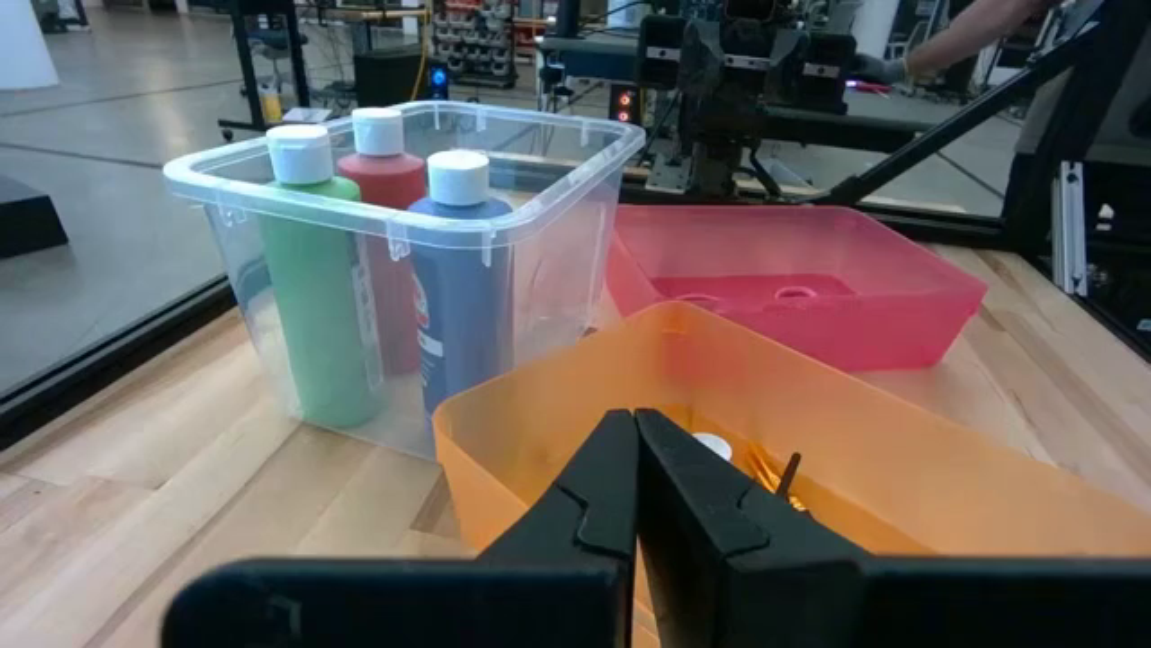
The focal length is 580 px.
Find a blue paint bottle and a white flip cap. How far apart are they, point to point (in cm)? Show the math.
Blue paint bottle: at (461, 276), depth ≈ 25.3 cm
White flip cap: at (297, 143), depth ≈ 26.5 cm
Difference across the image ≈ 10.0 cm
Depth difference = 26.5 − 25.3 = 1.2 cm
Total distance = √(difference across the image² + depth difference²) = √(10.0² + 1.2²) = 10.1 cm
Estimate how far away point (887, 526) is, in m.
0.298
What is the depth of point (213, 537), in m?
0.271
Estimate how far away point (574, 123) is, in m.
0.429
